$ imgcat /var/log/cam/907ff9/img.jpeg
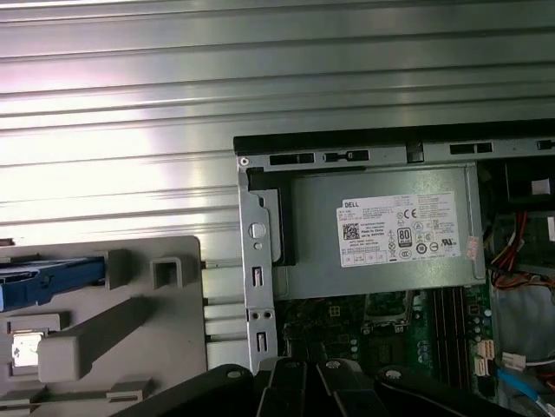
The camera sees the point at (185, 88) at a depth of 0.378 m.
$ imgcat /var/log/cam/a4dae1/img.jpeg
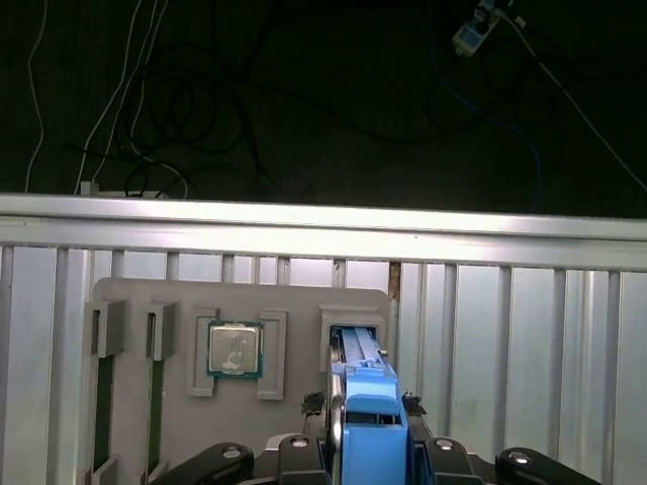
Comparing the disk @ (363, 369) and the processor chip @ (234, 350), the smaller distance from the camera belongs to the disk.
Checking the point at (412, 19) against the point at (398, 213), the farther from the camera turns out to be the point at (412, 19).
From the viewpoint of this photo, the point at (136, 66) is 1.130 m away.
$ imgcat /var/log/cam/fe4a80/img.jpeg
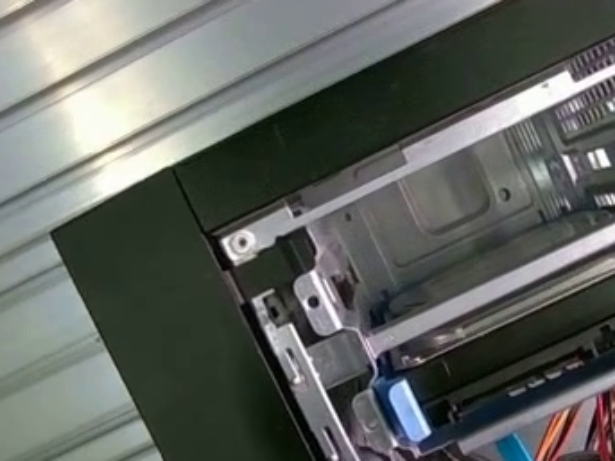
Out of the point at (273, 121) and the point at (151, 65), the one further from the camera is the point at (151, 65).
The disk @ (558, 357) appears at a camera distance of 0.190 m.
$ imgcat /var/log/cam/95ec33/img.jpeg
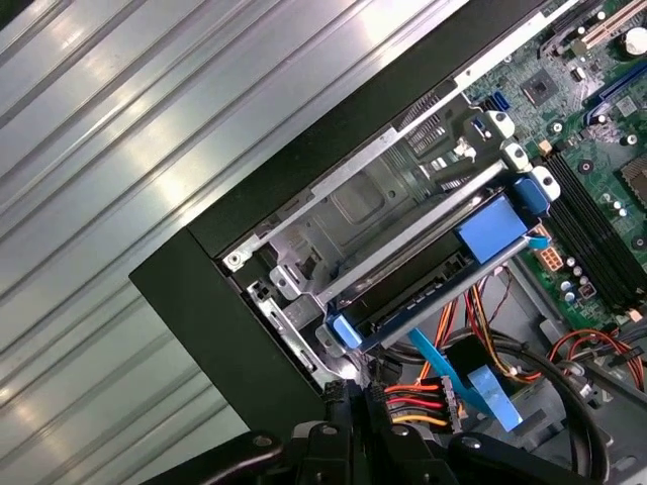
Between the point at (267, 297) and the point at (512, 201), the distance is 0.124 m.
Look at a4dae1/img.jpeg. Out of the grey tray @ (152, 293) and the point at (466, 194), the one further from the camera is the point at (466, 194).
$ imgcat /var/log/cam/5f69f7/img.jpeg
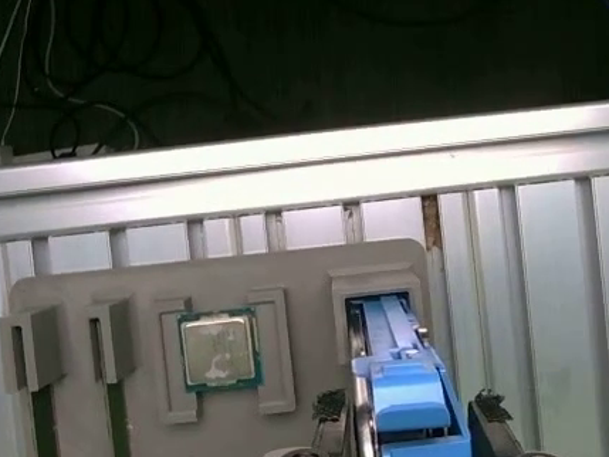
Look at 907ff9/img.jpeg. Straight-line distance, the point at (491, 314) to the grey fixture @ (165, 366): 0.346 m.
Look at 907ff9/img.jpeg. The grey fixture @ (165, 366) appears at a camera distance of 0.361 m.
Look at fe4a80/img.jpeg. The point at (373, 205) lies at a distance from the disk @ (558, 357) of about 0.165 m.
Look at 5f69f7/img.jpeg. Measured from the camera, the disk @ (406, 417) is 0.129 m away.
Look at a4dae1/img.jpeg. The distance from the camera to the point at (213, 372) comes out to 0.267 m.
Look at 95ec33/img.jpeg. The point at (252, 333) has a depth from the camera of 0.178 m.
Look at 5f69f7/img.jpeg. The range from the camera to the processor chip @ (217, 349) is 0.273 m.
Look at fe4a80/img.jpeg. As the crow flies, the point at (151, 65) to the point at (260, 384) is 0.224 m.
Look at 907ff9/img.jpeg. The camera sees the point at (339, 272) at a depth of 0.216 m.
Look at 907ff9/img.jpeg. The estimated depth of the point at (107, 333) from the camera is 0.277 m.
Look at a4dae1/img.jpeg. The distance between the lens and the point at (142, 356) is 0.264 m.
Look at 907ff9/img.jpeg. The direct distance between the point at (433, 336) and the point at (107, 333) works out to 0.312 m.
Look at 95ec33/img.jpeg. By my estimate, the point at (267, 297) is 0.188 m from the camera.
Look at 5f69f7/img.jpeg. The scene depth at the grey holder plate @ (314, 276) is 0.280 m.
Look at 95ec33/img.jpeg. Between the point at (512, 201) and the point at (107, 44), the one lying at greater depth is the point at (107, 44).
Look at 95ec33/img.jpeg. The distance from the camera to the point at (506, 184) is 0.189 m.
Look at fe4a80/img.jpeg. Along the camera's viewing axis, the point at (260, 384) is 0.177 m out.
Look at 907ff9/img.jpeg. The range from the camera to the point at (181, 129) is 0.376 m.
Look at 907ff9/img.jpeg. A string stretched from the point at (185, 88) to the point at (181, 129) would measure 0.046 m.
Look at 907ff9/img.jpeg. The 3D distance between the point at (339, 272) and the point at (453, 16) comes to 0.353 m.
